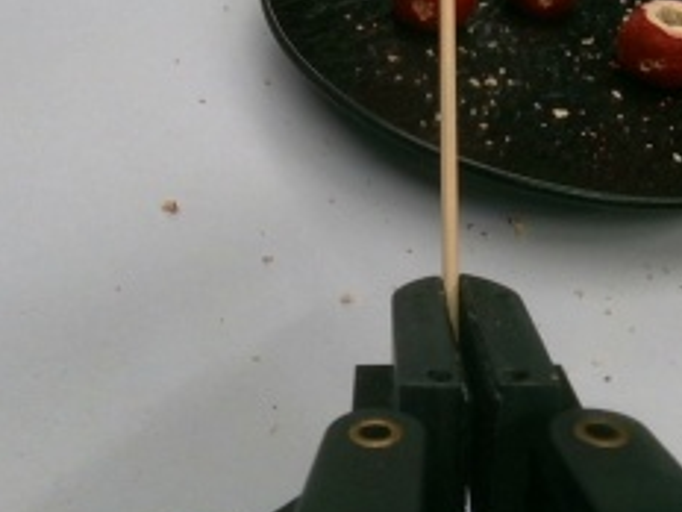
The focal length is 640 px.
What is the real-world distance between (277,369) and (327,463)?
8.5 cm

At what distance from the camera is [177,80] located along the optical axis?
0.713ft

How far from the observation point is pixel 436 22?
0.732ft

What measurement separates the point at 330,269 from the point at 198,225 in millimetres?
38

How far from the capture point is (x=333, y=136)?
0.204 meters

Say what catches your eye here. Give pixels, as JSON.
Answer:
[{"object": "thin wooden skewer", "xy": [445, 119]}]

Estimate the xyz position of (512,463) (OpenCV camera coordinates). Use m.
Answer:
(0.021, 0.025, 0.074)

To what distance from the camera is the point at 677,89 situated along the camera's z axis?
0.217m

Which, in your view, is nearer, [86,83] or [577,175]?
[577,175]

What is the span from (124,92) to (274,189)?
64mm

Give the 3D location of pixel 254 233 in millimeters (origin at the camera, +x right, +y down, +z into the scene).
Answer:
(-23, -6, 176)

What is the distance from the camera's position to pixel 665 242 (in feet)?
0.599

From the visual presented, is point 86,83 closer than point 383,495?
No

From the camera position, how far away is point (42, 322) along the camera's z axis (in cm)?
15.4

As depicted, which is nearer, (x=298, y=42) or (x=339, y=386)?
(x=339, y=386)

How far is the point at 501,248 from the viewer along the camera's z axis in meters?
0.177

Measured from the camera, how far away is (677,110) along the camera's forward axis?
208mm

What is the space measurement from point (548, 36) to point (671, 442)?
15.6 centimetres
